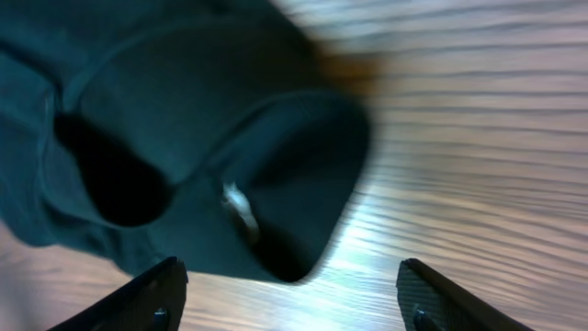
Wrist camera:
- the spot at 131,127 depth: 8 in
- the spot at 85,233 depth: 11 in
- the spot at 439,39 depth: 6 in
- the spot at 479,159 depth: 6 in
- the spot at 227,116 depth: 7 in
